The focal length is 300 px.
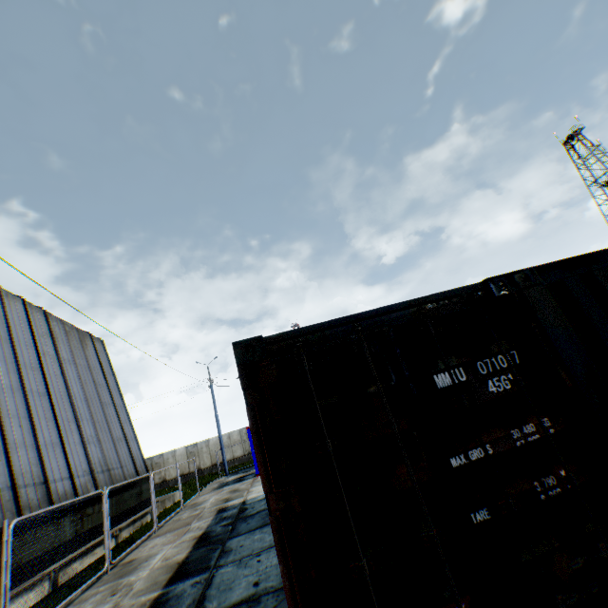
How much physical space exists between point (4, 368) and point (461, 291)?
15571 millimetres

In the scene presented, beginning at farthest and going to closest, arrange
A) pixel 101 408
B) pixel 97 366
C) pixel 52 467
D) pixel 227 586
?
1. pixel 97 366
2. pixel 101 408
3. pixel 52 467
4. pixel 227 586

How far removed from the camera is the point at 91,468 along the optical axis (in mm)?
13477

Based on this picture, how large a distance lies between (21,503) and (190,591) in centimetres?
743

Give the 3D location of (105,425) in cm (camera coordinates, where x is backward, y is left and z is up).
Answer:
(-1648, 1074, -657)

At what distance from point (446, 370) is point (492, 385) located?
0.40 metres

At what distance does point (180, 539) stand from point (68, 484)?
17.9 feet

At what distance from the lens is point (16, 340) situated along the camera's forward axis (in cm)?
1281

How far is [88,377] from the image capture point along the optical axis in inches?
674

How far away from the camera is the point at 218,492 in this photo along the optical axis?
1764 cm

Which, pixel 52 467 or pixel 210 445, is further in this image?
pixel 210 445

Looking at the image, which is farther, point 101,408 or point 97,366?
point 97,366

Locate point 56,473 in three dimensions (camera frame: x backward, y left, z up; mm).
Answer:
(-11453, 9324, -6389)

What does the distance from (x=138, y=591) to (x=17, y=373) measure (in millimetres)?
9964

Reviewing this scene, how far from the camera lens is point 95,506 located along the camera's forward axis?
41.9ft

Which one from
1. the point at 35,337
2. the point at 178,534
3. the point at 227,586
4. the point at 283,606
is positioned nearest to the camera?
the point at 283,606

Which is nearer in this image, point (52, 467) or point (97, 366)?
point (52, 467)

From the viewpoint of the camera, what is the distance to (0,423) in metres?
10.1

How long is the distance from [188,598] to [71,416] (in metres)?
12.0

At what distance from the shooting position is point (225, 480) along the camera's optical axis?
22.8m

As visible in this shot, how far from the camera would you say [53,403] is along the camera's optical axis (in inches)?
513

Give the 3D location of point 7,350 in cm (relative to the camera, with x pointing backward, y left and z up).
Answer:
(-1202, 1173, -182)

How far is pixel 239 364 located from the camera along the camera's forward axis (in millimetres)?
2318
